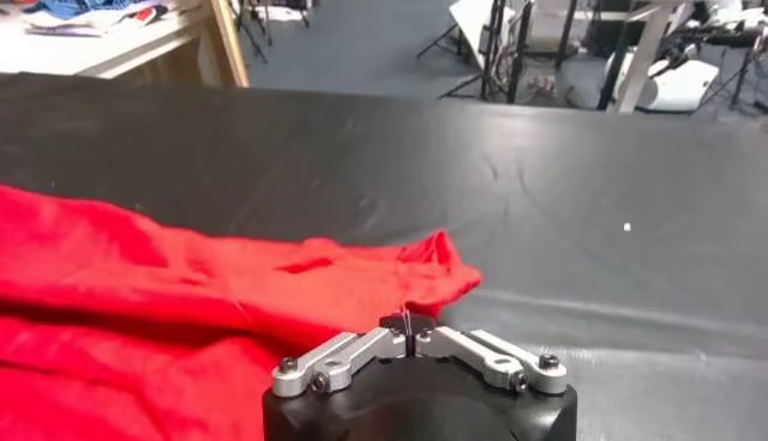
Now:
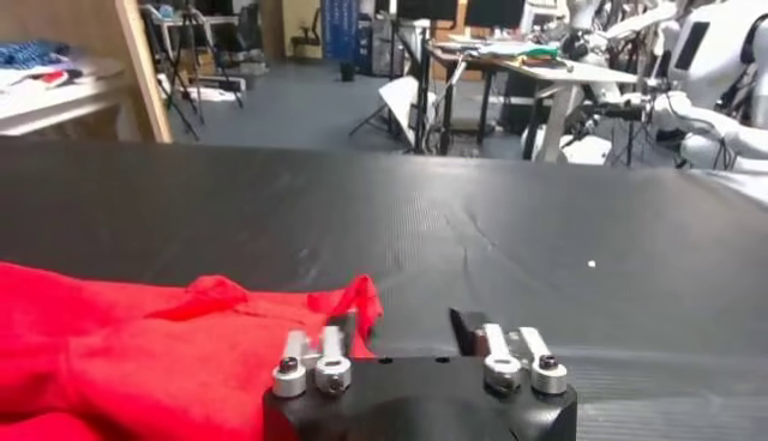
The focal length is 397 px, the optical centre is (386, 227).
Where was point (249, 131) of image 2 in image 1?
[315, 54]
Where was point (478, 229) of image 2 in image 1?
[523, 185]
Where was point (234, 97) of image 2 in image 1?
[301, 16]
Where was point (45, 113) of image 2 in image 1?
[140, 51]
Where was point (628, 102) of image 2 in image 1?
[740, 25]
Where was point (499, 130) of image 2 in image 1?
[583, 51]
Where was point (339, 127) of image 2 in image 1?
[406, 49]
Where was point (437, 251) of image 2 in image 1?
[481, 206]
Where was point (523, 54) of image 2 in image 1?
out of view
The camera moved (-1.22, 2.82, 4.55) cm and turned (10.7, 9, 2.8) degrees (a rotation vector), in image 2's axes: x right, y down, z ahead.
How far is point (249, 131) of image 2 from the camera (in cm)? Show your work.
Same point in image 1: (315, 54)
Lens distortion: small
Corrected for the turn = (315, 54) rotated by (-10.7, -9, -2.8) degrees = (248, 136)
Parallax in y = 136 - 131 = 5 px, too small to triangulate
Depth: about 335.8 cm
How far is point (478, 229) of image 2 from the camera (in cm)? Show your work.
Same point in image 1: (523, 185)
Lens distortion: small
Corrected for the turn = (523, 185) rotated by (-10.7, -9, -2.8) degrees = (455, 255)
Parallax in y = 255 - 229 = 26 px
Pixels from centre = 255 - 227 = 28 px
Depth = (focal length * move down - pixels from centre * move ahead) / parallax = (397 * 2.82 - 28 * 4.55) / 26 = (1119.54 - 127.4) / 26 = 992.14 / 26 = 38.2 cm
